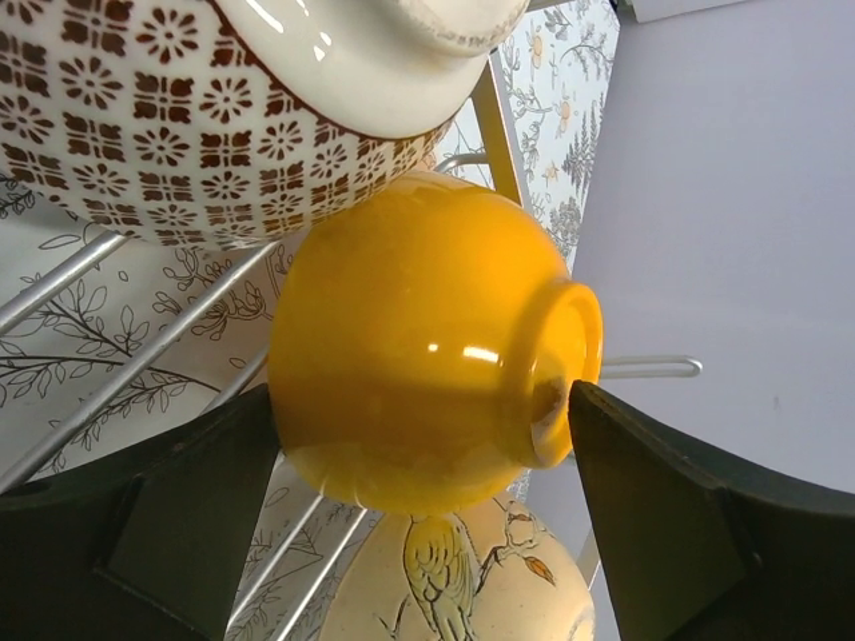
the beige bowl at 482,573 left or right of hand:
Right
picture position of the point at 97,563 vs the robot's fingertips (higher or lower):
Lower
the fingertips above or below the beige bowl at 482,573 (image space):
Above
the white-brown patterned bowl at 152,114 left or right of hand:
Left
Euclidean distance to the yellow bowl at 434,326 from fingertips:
36mm
